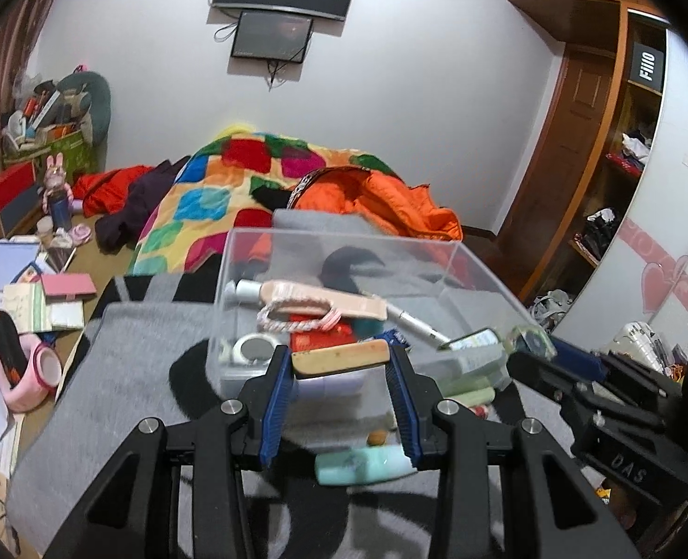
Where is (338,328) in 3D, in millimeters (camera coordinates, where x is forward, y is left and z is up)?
(251, 4, -43)

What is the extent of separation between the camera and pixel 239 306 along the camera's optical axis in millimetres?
268

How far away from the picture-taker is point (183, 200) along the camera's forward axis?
1.928 ft

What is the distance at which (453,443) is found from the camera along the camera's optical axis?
2.45 inches

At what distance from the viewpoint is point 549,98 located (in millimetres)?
1519

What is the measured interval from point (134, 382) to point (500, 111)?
239.6cm

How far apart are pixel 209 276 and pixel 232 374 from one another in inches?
8.01

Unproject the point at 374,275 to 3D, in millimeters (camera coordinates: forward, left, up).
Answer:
(312, -33, 5)

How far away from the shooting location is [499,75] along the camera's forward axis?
4.725 feet

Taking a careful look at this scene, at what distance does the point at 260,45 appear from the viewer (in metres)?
1.082

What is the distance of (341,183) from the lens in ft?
1.942

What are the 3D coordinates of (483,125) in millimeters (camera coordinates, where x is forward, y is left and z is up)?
(1707, -1030, 1129)

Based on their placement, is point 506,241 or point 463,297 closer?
point 463,297

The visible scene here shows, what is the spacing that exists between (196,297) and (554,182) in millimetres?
2356

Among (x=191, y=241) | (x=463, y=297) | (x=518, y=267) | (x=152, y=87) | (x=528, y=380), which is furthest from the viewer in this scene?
(x=518, y=267)

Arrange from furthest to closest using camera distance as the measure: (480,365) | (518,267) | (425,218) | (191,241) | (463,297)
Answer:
(518,267) > (425,218) > (191,241) > (463,297) > (480,365)

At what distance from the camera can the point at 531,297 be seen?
1363 mm

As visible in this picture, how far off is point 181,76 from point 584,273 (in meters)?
2.571

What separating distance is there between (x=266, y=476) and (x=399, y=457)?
0.284 ft

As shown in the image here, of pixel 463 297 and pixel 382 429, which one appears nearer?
pixel 382 429

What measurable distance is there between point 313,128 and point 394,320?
5.205 feet

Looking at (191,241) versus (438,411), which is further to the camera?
(191,241)

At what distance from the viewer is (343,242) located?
0.280 metres
